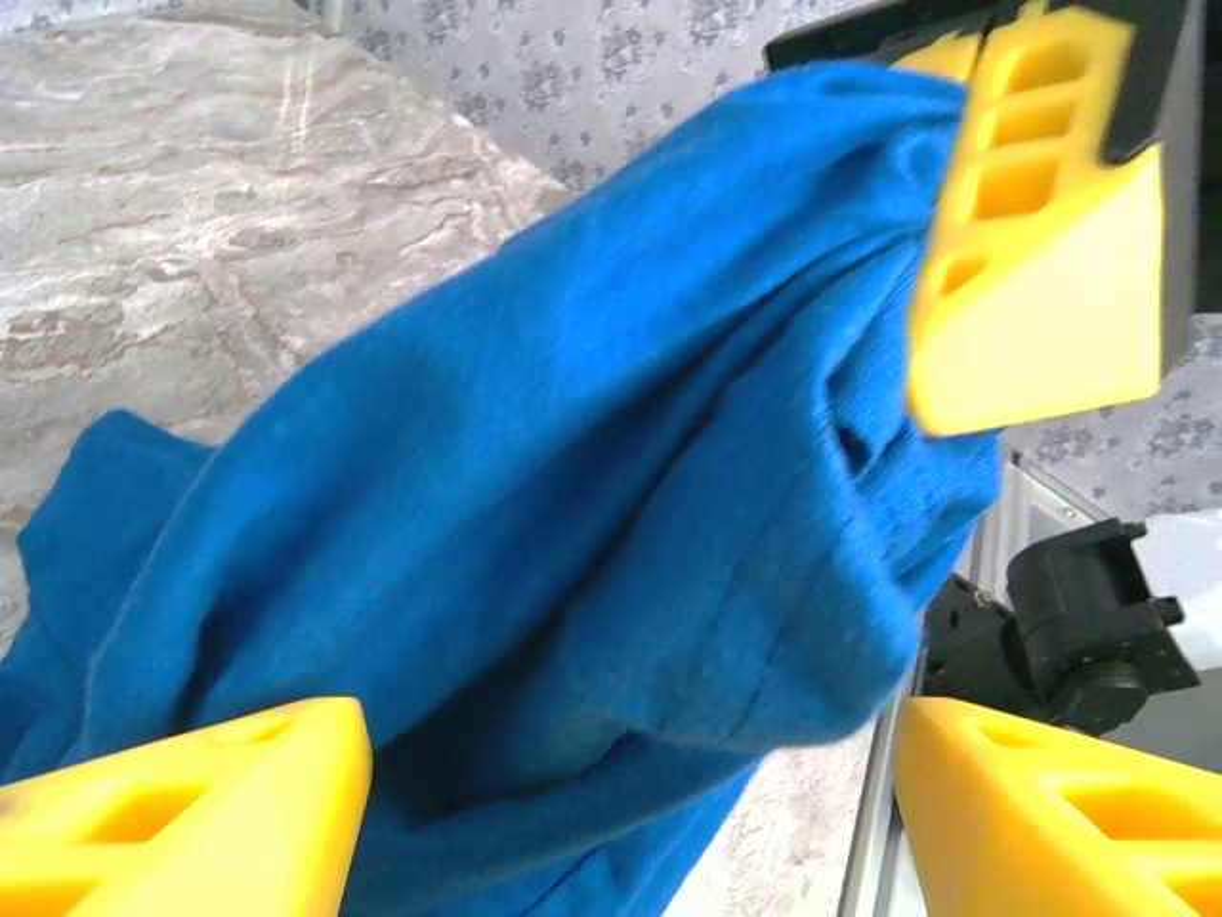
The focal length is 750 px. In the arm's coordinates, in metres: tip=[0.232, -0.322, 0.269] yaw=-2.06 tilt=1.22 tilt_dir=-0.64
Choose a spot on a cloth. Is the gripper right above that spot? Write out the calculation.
Cloth: at (613, 520)
Spot straight below the gripper: (630, 741)
Offset right in the image ≈ -0.009 m
Offset up in the image ≈ 0.021 m
Image right, in the arm's axes = (cos(yaw), sin(yaw)) = (cos(-2.06), sin(-2.06)) = (-0.470, -0.883)
Image up, in the arm's axes = (-sin(yaw), cos(yaw)) = (0.883, -0.470)
Move = offset right × image right + offset up × image up = -0.009 × (-0.470, -0.883) + 0.021 × (0.883, -0.470) = (0.023, -0.002) m
Goal = tip + move = (0.232, -0.322) + (0.023, -0.002) = (0.255, -0.324) m
Length of the move = √(0.023² + (-0.002)²) = 0.023 m
Lined up (within 0.02 m)? 0.023 ≥ 0.02, so no
